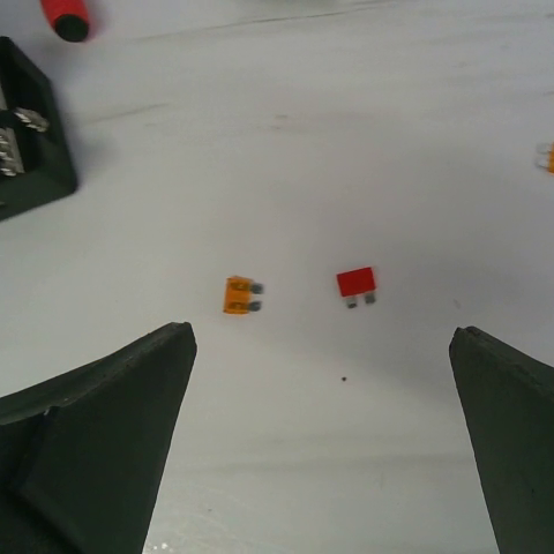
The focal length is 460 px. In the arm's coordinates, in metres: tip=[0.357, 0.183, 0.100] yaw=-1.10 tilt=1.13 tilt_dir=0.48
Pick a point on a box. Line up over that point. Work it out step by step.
Box: at (5, 127)
Spot straight below the gripper: (326, 358)
Gap right in the picture ~ -0.168 m
Gap up in the picture ~ 0.118 m
Picture right, in the arm's axes = (cos(yaw), sin(yaw)) = (cos(-1.10), sin(-1.10)) = (0.454, -0.891)
Picture up, in the arm's axes = (-sin(yaw), cos(yaw)) = (0.891, 0.454)
Move = gap right * picture right + gap up * picture up = -0.168 * (0.454, -0.891) + 0.118 * (0.891, 0.454) = (0.029, 0.203) m
Goal = tip + move = (0.357, 0.183) + (0.029, 0.203) = (0.386, 0.386) m
Distance to move = sqrt(0.029**2 + 0.203**2) = 0.205 m
Already lined up (within 0.02 m)? 0.205 >= 0.02, so no
